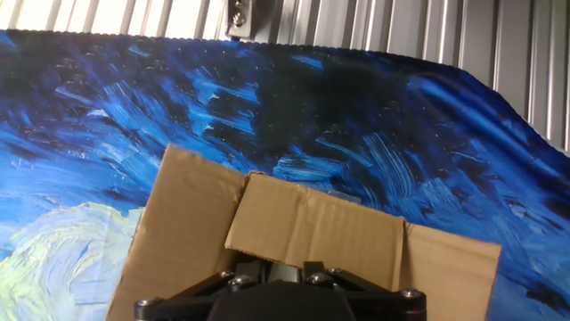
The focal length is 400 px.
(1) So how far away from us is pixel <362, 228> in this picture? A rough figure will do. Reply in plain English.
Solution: Looks like 261 mm.
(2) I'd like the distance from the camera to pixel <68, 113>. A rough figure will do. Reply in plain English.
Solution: Its depth is about 413 mm.
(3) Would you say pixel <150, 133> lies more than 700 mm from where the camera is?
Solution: Nope.
